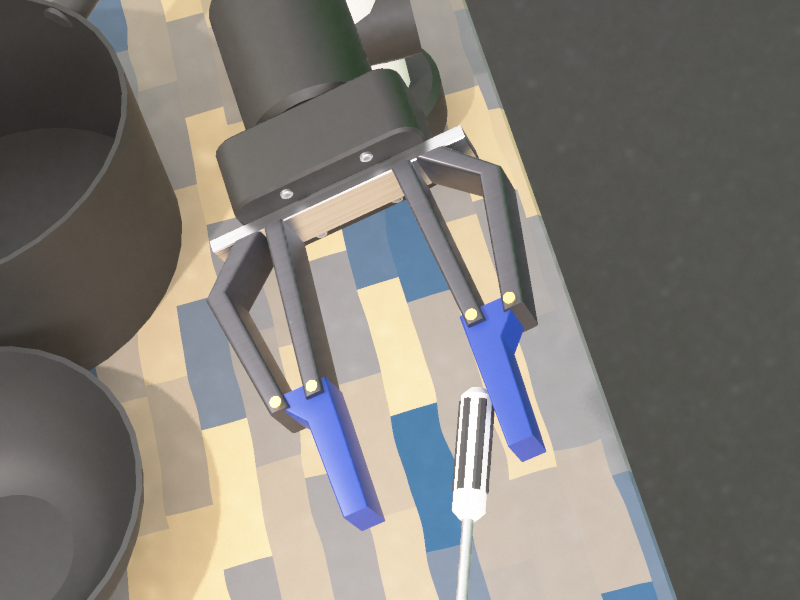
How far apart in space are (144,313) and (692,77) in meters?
1.01

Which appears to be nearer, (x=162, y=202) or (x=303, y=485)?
(x=303, y=485)

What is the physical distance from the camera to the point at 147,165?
0.92 meters

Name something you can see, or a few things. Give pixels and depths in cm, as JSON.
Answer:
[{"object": "screwdriver", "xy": [471, 472], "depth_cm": 60.7}]

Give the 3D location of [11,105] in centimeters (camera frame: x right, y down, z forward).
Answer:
(-23.4, -11.7, 103.0)

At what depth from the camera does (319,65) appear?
66.7 centimetres

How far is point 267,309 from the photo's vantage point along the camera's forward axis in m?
0.95

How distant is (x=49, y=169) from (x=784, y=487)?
0.80 meters

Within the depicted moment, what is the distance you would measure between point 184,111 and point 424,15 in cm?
15.8

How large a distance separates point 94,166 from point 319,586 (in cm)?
31.6

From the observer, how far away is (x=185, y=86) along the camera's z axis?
1052 mm

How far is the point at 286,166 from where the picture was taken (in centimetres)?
65.4

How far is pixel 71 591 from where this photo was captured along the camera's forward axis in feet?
2.84

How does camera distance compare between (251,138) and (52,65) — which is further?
(52,65)

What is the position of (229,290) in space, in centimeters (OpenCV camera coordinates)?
(-6.6, -0.4, 66.1)

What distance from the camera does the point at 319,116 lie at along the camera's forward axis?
0.66 metres

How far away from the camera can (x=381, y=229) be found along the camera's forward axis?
965 millimetres

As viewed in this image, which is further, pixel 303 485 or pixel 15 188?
pixel 15 188
